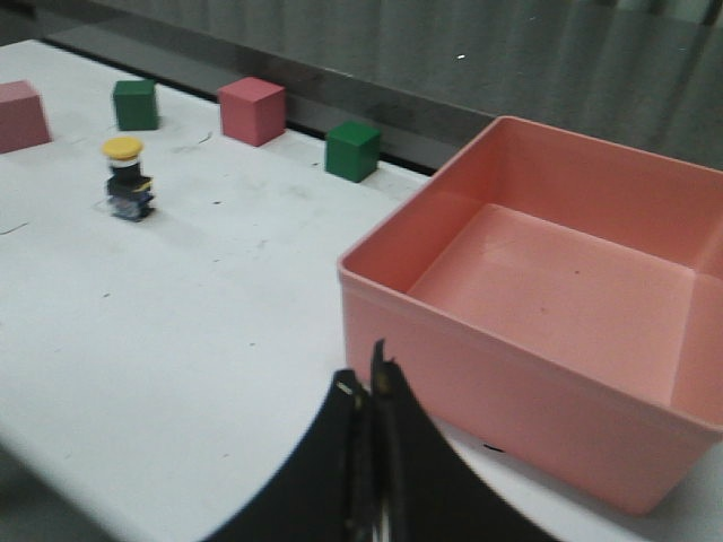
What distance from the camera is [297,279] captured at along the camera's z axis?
50.7cm

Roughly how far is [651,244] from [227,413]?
0.43m

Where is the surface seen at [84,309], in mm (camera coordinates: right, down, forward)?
(-224, 43, 458)

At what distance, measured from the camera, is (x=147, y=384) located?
402 mm

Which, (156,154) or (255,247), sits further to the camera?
(156,154)

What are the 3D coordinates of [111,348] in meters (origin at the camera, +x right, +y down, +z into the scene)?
(-0.188, 0.069, 0.427)

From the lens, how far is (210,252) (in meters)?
0.53

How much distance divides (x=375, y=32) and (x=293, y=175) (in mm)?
291

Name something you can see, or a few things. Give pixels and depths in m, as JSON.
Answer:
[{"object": "large salmon-pink plastic bin", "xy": [475, 366], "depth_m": 0.338}]

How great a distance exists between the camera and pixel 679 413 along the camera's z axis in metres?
0.28

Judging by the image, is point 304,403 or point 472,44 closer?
point 304,403

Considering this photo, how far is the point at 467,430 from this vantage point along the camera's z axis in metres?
0.38

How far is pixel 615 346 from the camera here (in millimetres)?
454

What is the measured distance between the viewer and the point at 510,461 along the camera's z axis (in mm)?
366

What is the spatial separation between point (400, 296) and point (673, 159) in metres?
0.33

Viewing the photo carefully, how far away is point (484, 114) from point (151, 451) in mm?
448

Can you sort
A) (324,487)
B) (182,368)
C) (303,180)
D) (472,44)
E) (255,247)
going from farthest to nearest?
(472,44), (303,180), (255,247), (182,368), (324,487)

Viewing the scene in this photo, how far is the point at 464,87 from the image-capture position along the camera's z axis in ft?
2.13
